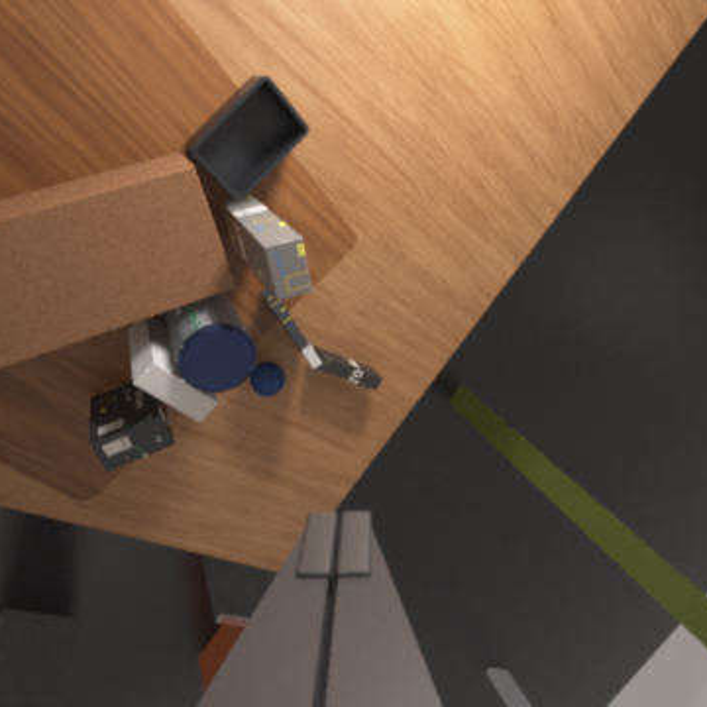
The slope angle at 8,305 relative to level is 0 degrees.
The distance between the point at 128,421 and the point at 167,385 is 0.08 meters.
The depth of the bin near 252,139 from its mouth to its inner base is 0.04 meters.
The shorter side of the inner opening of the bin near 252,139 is 0.05 meters.
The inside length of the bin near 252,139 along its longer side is 0.09 meters.
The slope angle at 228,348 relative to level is 0 degrees.
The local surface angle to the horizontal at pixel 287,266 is 0 degrees.
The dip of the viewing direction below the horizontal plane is 55 degrees.
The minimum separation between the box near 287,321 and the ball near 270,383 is 0.03 meters.
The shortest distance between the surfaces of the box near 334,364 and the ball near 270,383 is 0.03 meters.
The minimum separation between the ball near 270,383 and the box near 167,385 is 0.06 meters.
